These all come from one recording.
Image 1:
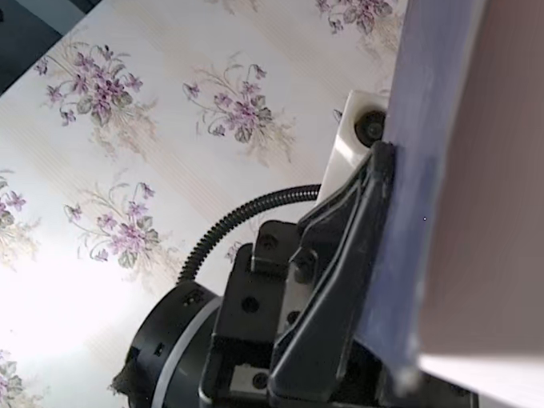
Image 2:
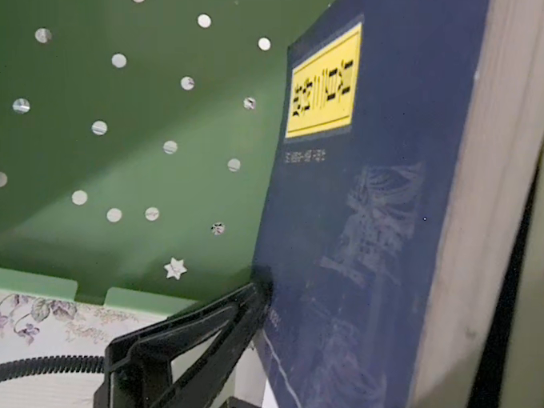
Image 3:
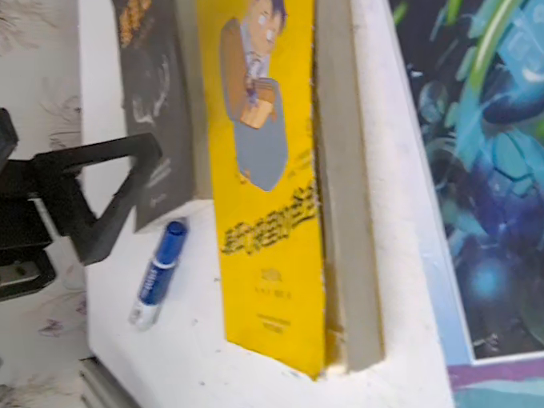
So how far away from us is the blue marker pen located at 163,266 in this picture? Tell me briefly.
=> That's 45.6 cm.
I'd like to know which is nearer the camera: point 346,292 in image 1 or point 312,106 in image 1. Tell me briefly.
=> Point 346,292 in image 1 is in front.
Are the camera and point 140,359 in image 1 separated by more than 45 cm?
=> No
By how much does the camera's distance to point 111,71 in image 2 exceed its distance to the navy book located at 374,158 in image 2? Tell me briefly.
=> My estimate is 14.9 cm.
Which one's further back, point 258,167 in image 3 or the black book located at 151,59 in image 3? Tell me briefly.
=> The black book located at 151,59 in image 3 sits farther back.
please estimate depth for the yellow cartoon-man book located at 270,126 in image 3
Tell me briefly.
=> Approximately 28.3 cm.
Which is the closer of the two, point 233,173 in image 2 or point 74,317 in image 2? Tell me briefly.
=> Point 233,173 in image 2, it seems.
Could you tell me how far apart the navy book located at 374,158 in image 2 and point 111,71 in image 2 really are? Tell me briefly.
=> Just about 18.3 cm.
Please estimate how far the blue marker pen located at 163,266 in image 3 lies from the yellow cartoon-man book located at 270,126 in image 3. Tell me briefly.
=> Roughly 20.7 cm.
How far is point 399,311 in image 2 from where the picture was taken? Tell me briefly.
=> About 9.8 cm.
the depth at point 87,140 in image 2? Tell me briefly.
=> It's 27.1 cm away.
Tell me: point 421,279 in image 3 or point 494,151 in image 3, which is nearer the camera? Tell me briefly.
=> Looks like point 494,151 in image 3.
